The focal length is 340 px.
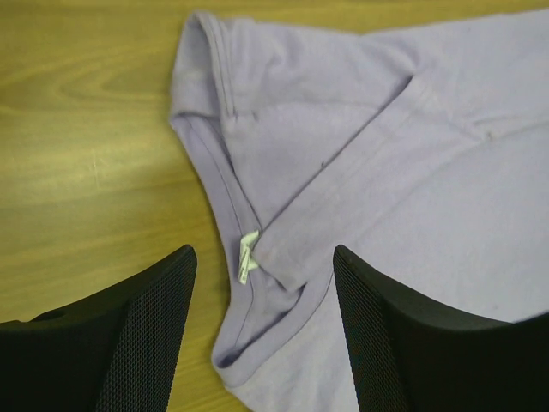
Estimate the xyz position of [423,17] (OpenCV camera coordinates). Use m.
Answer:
(0.118, -0.155, 0.268)

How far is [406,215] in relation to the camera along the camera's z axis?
11.02 inches

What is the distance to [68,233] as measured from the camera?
209mm

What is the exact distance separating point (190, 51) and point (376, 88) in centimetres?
14.0

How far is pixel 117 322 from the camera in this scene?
0.253 ft

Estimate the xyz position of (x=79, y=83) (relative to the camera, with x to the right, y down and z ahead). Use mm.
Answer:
(-120, -77, 202)

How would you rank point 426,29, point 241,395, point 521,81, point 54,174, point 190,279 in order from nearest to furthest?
point 190,279 < point 54,174 < point 241,395 < point 426,29 < point 521,81

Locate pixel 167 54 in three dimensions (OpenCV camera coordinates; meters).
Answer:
(-0.070, -0.100, 0.215)

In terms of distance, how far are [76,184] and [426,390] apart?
21.6 centimetres

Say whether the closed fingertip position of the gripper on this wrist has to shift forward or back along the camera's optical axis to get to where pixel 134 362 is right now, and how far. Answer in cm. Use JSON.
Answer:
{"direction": "back", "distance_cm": 6.3}

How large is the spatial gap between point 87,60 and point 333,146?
0.171 metres

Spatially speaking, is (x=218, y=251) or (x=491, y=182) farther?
(x=491, y=182)

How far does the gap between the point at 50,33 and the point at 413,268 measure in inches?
12.10

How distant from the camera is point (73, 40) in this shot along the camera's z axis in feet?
0.652

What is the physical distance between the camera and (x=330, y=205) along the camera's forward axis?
25.6 cm

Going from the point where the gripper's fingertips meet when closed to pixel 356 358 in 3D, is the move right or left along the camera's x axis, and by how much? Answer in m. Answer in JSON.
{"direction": "right", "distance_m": 0.032}

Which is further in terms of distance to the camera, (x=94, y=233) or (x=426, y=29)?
(x=426, y=29)

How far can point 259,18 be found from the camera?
0.230m

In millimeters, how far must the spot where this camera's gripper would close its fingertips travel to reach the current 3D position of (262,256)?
96

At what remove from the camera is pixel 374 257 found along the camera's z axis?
0.898ft

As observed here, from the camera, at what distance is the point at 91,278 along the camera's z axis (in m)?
0.215

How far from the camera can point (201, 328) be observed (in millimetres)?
240

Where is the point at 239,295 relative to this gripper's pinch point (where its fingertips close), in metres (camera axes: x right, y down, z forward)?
(-0.020, 0.042, 0.090)

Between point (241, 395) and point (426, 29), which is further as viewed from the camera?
point (426, 29)

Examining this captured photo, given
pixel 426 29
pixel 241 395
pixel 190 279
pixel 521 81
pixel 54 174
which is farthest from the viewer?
pixel 521 81

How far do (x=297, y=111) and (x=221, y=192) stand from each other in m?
0.080

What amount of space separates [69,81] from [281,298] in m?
0.201
